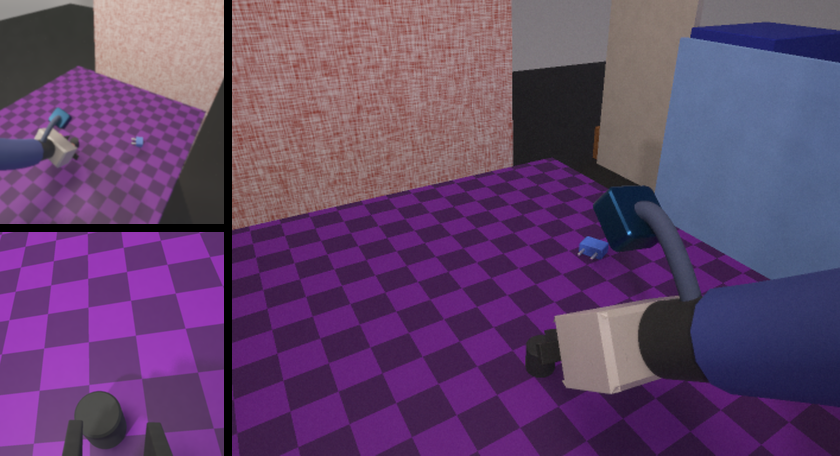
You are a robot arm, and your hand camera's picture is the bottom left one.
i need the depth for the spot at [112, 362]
21.0 centimetres

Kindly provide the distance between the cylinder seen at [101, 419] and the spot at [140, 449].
3.8 centimetres

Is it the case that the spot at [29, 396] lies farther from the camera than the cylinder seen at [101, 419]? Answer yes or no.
yes

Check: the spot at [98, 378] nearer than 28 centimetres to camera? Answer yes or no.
yes

